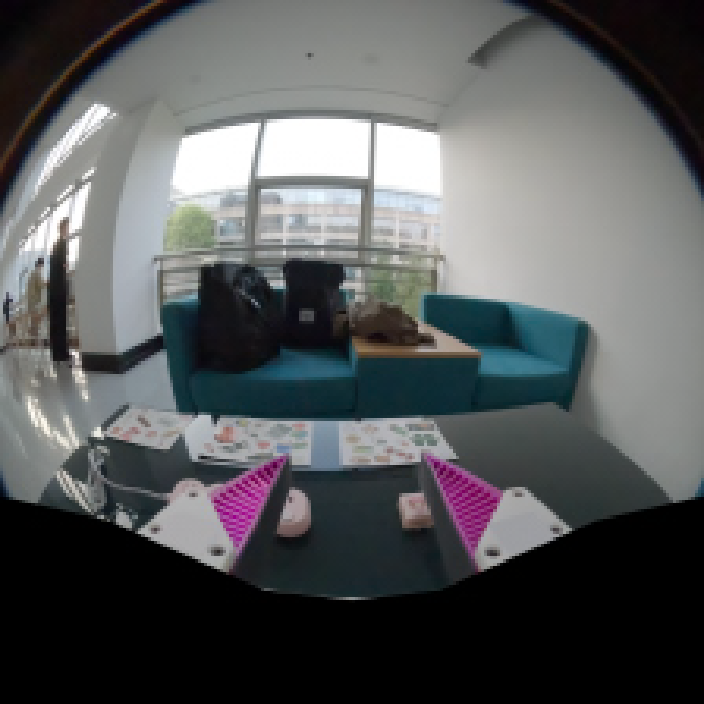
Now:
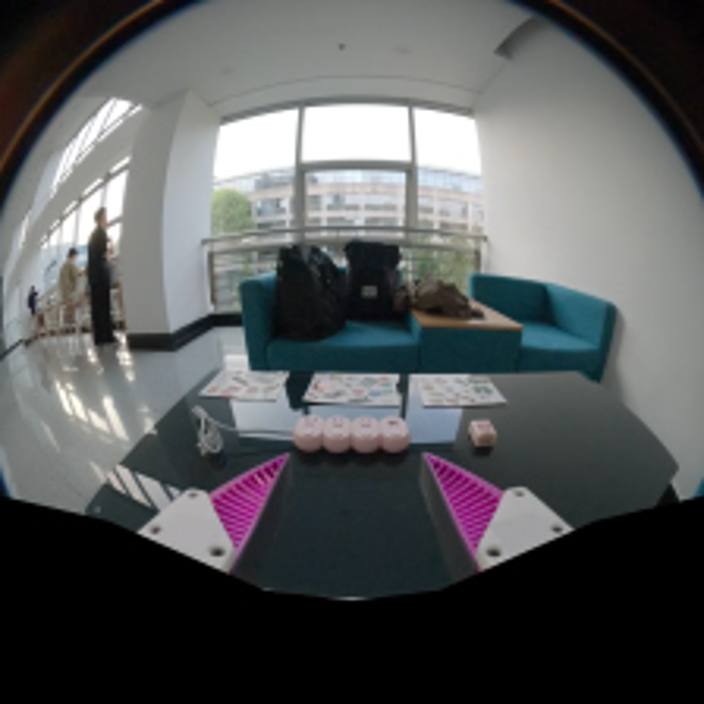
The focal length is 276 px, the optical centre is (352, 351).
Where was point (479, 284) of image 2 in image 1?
[431, 306]
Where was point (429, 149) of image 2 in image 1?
[388, 165]
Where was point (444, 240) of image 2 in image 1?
[403, 260]
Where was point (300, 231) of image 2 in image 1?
[250, 249]
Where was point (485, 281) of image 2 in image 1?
[438, 302]
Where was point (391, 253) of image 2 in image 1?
[333, 272]
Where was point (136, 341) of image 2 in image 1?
[88, 359]
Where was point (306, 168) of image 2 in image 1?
[261, 183]
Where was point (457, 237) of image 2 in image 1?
[413, 256]
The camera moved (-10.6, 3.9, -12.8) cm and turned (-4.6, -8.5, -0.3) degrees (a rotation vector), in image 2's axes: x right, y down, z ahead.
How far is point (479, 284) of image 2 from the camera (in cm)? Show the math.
Match in image 1: (431, 306)
Lens distortion: too large to triangulate
Depth ≈ 153.3 cm
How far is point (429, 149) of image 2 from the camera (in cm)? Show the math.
Match in image 1: (388, 165)
Lens distortion: too large to triangulate
Depth ≈ 242.0 cm
